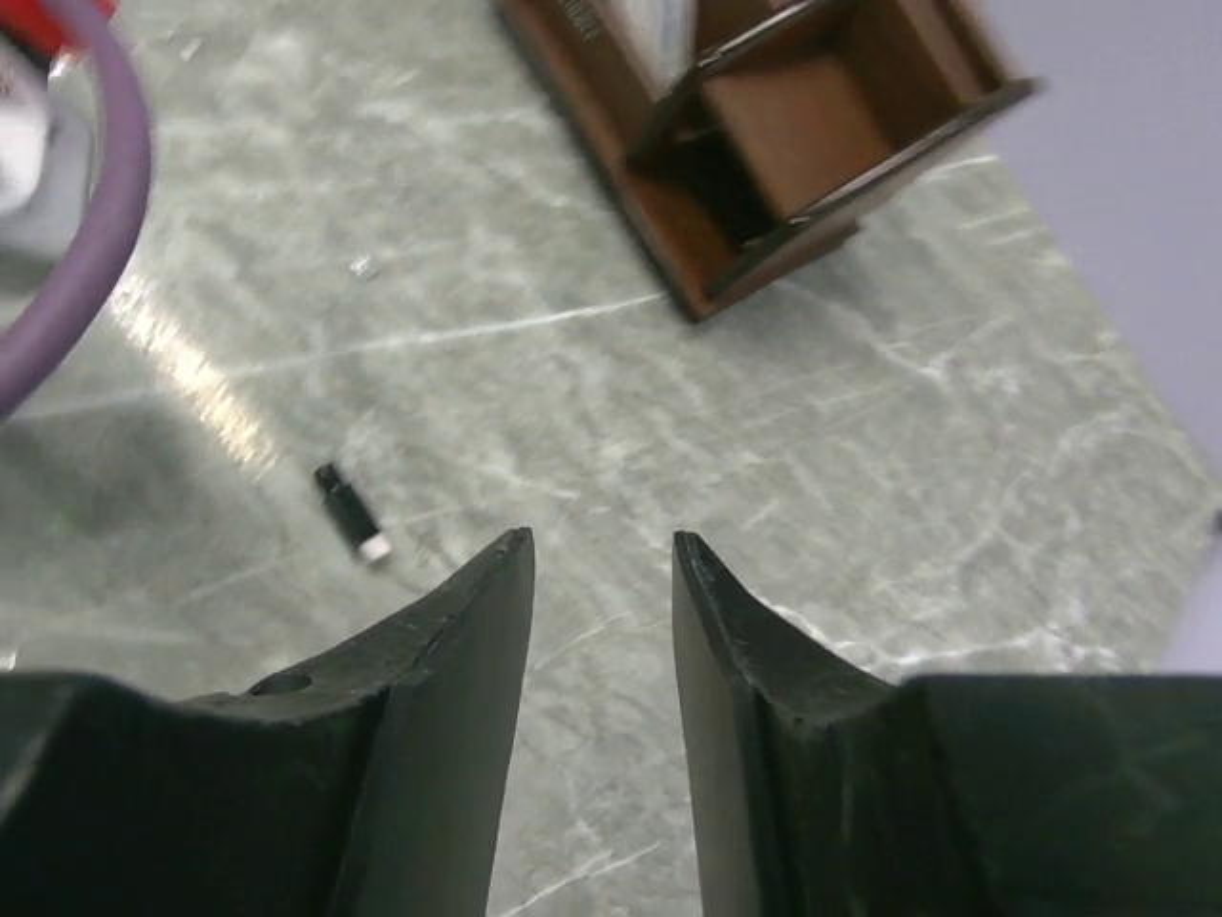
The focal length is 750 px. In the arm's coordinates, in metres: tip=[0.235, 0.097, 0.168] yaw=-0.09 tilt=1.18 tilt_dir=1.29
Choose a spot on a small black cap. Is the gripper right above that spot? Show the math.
Small black cap: pixel (329, 476)
Where the gripper would land: (437, 602)
Offset right in the picture ≈ -0.045 m
Offset up in the picture ≈ 0.046 m
Picture right, in the arm's axes = (cos(yaw), sin(yaw)) = (cos(-0.09), sin(-0.09)) = (0.996, -0.090)
Picture up, in the arm's axes = (-sin(yaw), cos(yaw)) = (0.090, 0.996)
Move = offset right × picture right + offset up × picture up = -0.045 × (0.996, -0.090) + 0.046 × (0.090, 0.996) = (-0.041, 0.050) m
New position = tip + move = (0.235, 0.097) + (-0.041, 0.050) = (0.194, 0.147) m
Distance to move = √((-0.041)² + 0.050²) = 0.065 m
Lined up (within 0.02 m)? 0.065 ≥ 0.02, so no
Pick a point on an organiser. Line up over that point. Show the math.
Organiser: pixel (766, 170)
Where the gripper would land: (437, 602)
Offset right in the picture ≈ 0.112 m
Offset up in the picture ≈ 0.177 m
Picture right, in the arm's axes = (cos(yaw), sin(yaw)) = (cos(-0.09), sin(-0.09)) = (0.996, -0.090)
Picture up, in the arm's axes = (-sin(yaw), cos(yaw)) = (0.090, 0.996)
Move = offset right × picture right + offset up × picture up = 0.112 × (0.996, -0.090) + 0.177 × (0.090, 0.996) = (0.127, 0.166) m
New position = tip + move = (0.235, 0.097) + (0.127, 0.166) = (0.362, 0.263) m
Distance to move = √(0.127² + 0.166²) = 0.209 m
Lined up to begin with (within 0.02 m)? 0.209 ≥ 0.02, so no
